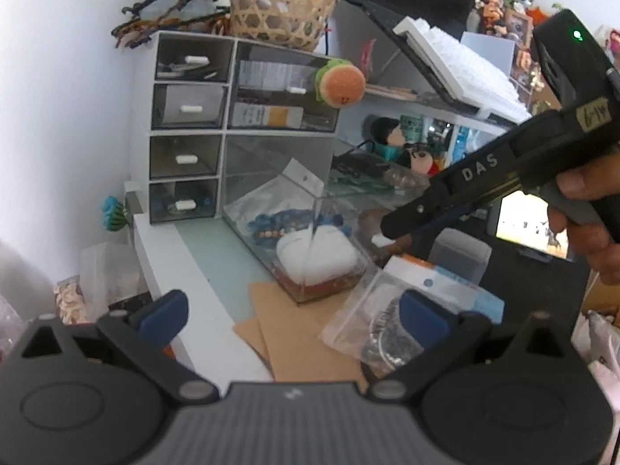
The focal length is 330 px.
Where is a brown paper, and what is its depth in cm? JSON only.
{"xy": [299, 357], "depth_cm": 18.6}
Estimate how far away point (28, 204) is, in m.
0.343
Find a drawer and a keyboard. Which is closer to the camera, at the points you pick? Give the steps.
Drawer: at (173, 155), depth ≈ 29.0 cm
Keyboard: at (471, 80), depth ≈ 33.1 cm
Compare the depths: 29.0 < 33.1
Closer: drawer
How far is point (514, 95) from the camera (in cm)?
49.1
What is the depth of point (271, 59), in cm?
30.5
